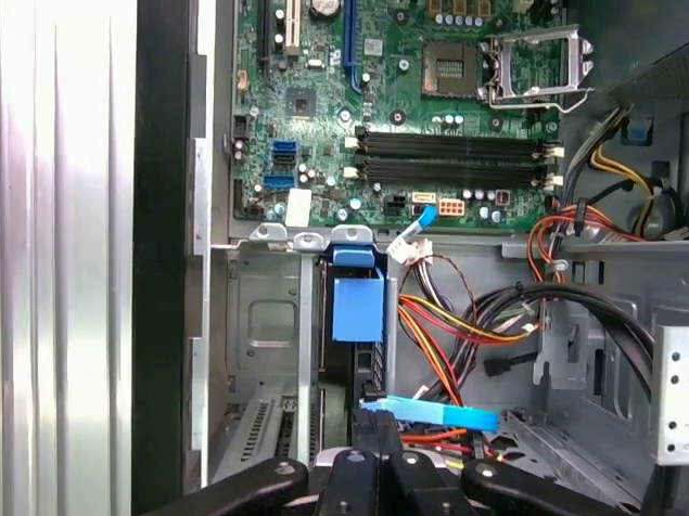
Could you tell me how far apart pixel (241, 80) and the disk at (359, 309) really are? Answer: Approx. 21.5 centimeters
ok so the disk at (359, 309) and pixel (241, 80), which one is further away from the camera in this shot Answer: Pixel (241, 80)
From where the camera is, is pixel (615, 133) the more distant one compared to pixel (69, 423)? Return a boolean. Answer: True
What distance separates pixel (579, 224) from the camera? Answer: Approx. 28.8 centimeters
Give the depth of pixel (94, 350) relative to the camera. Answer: Approx. 15.7 centimeters
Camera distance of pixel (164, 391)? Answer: Approx. 15.9 centimeters
